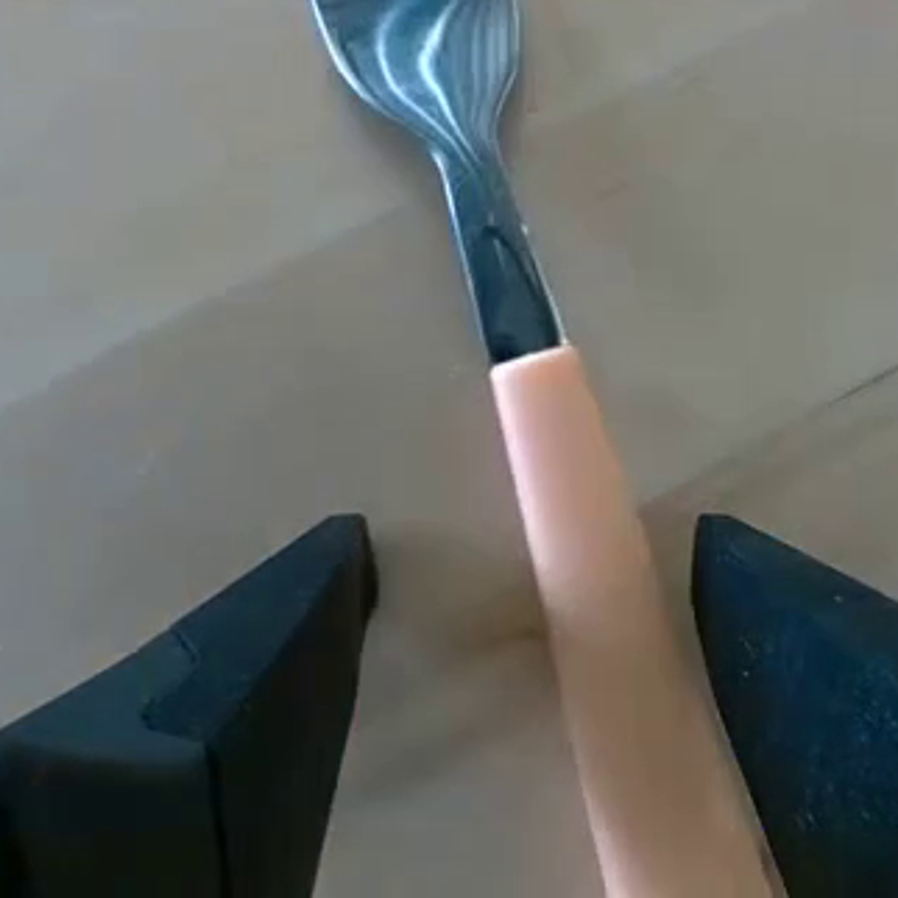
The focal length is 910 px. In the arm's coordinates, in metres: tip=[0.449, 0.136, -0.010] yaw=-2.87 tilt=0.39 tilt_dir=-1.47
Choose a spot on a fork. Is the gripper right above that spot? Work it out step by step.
Fork: at (508, 341)
Where the gripper would land: (538, 561)
Offset right in the picture ≈ -0.004 m
Offset up in the picture ≈ 0.027 m
Picture right, in the arm's axes = (cos(yaw), sin(yaw)) = (cos(-2.87), sin(-2.87)) = (-0.963, -0.268)
Picture up, in the arm's axes = (-sin(yaw), cos(yaw)) = (0.268, -0.963)
Move = offset right * picture right + offset up * picture up = -0.004 * (-0.963, -0.268) + 0.027 * (0.268, -0.963) = (0.011, -0.025) m
Target = tip + move = (0.449, 0.136) + (0.011, -0.025) = (0.460, 0.111) m
Distance to move = sqrt(0.011^2 + (-0.025)^2) = 0.027 m
Lined up (within 0.02 m)? 0.027 >= 0.02, so no
